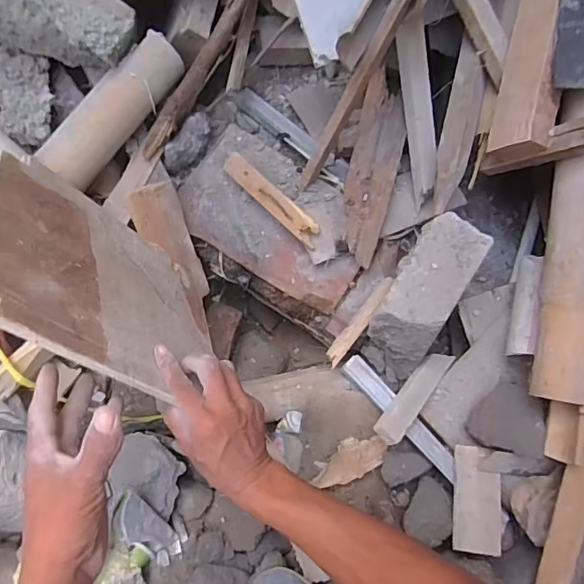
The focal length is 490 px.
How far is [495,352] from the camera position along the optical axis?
2.278ft

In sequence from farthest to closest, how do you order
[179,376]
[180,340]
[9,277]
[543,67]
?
[543,67] > [180,340] > [179,376] > [9,277]

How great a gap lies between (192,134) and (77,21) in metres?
0.19

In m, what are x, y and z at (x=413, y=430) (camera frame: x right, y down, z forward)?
(0.157, 0.182, 0.642)

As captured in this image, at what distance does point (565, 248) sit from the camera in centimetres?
57.9

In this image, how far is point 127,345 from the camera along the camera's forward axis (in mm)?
427

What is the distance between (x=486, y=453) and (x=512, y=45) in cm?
51.8

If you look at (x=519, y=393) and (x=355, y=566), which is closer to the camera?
(x=355, y=566)

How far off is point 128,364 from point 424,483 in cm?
45.3

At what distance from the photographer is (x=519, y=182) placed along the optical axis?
2.750ft

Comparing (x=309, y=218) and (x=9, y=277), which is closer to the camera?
(x=9, y=277)

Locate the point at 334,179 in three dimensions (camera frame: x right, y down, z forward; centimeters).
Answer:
(5.9, -16.3, 72.6)

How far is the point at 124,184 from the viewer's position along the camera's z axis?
668 mm

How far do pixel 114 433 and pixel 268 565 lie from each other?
0.35 meters

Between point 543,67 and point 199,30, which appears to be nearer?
point 543,67

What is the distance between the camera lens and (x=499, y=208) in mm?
853

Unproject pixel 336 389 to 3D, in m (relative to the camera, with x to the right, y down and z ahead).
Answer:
(0.058, 0.132, 0.650)

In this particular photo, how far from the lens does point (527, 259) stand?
2.206 feet

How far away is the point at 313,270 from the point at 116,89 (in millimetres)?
347

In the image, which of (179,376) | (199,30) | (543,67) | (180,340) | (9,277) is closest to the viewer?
(9,277)

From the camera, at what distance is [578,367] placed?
1.852ft

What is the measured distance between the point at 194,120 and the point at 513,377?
1.889ft

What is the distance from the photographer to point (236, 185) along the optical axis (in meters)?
0.71
